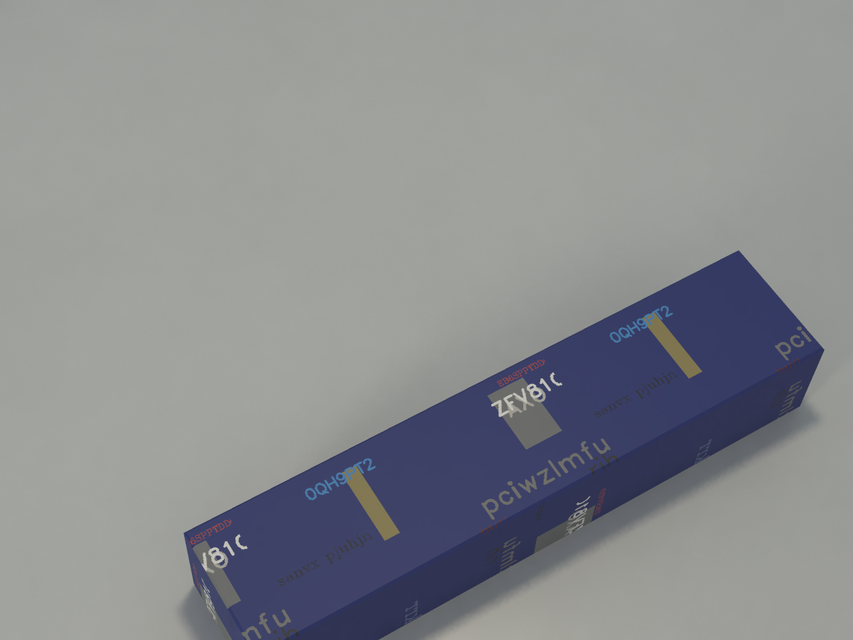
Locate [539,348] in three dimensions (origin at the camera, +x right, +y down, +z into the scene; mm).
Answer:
(37, 9, 537)

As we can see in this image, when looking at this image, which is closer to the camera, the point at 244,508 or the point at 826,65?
the point at 244,508

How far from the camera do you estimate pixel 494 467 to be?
1.548ft

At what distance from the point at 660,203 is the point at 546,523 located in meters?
0.141

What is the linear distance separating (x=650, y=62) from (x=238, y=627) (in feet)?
0.902

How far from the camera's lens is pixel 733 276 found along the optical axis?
511 millimetres

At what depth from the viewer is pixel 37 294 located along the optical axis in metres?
0.542

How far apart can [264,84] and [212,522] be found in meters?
0.195

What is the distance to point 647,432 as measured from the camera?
0.480m

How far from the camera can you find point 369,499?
465 mm

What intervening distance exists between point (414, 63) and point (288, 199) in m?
0.077

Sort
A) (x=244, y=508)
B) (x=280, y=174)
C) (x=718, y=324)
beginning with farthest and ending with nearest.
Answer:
1. (x=280, y=174)
2. (x=718, y=324)
3. (x=244, y=508)

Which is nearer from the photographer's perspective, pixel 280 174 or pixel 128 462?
pixel 128 462

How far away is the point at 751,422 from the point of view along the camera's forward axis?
0.513 meters

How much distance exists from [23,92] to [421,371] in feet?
0.597

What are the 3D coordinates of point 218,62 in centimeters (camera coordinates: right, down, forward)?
(-7.5, -9.3, 60.0)

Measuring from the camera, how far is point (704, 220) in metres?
0.567

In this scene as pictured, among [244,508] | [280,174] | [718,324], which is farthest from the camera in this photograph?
[280,174]

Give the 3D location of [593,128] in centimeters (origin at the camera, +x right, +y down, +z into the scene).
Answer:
(6.0, -6.8, 58.8)

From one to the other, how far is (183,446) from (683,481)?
0.155m

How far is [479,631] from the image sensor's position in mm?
482

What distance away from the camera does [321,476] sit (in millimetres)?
468
